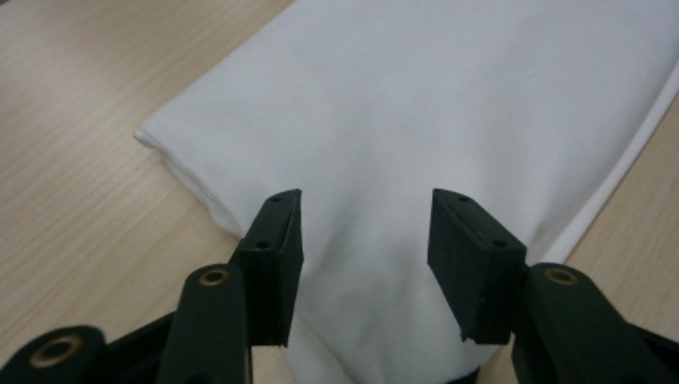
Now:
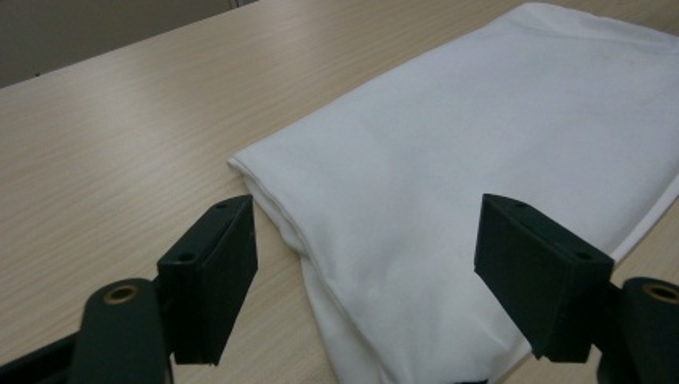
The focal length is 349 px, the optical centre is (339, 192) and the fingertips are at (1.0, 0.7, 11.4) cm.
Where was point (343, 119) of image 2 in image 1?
[269, 55]
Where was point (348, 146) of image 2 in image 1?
[278, 89]
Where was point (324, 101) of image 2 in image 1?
[249, 36]
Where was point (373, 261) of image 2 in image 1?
[325, 233]
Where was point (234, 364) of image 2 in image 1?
out of view
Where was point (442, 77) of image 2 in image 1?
out of view
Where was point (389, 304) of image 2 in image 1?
[350, 285]
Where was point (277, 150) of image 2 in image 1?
[192, 110]
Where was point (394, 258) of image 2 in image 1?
[350, 224]
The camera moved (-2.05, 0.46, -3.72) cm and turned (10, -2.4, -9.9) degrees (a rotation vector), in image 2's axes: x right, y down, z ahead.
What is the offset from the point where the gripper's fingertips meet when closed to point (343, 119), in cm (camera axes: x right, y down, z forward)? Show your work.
In image 1: (269, 55)
Lens distortion: small
Without the rotation = (269, 55) rotated by (-10, 2.4, 9.9) degrees = (305, 114)
Parallax in x = 305 − 343 = -38 px
Pixels from centre = 305 − 339 = -34 px
Depth = (focal length × move right − pixels from centre × move ahead) ÷ parallax = (349 × (-2.05) − (-34) × (-3.72)) ÷ (-38) = (-715.45 − 126.48) ÷ (-38) = -841.93 ÷ (-38) = 22.2 cm
Right of the camera = (x − centre x) × depth ÷ focal length = (343 − 339) × 22.2 ÷ 349 = 0.3 cm
Down from the camera = (y − centre y) × depth ÷ focal length = (119 − 192) × 22.2 ÷ 349 = -4.6 cm
From the fingertips = (right, down, depth) − fingertips = (0.3, -4.6, 22.2) − (1.0, 0.7, 11.4) = (-0.7, -5.3, 10.8) cm
Would closing now pinch that exact spot? no
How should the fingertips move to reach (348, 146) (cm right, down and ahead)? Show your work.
In image 1: (278, 89)
Lens distortion: small
Without the rotation = (278, 89) rotated by (-10, 2.4, 9.9) degrees = (308, 145)
Parallax in x = 308 − 348 = -40 px
Pixels from centre = 308 − 339 = -31 px
Depth = (focal length × move right − pixels from centre × move ahead) ÷ parallax = (349 × (-2.05) − (-31) × (-3.72)) ÷ (-40) = (-715.45 − 115.32) ÷ (-40) = -830.77 ÷ (-40) = 20.8 cm
Right of the camera = (x − centre x) × depth ÷ focal length = (348 − 339) × 20.8 ÷ 349 = 0.5 cm
Down from the camera = (y − centre y) × depth ÷ focal length = (146 − 192) × 20.8 ÷ 349 = -2.7 cm
From the fingertips = (right, down, depth) − fingertips = (0.5, -2.7, 20.8) − (1.0, 0.7, 11.4) = (-0.5, -3.4, 9.4) cm
Would closing now pinch that exact spot? no
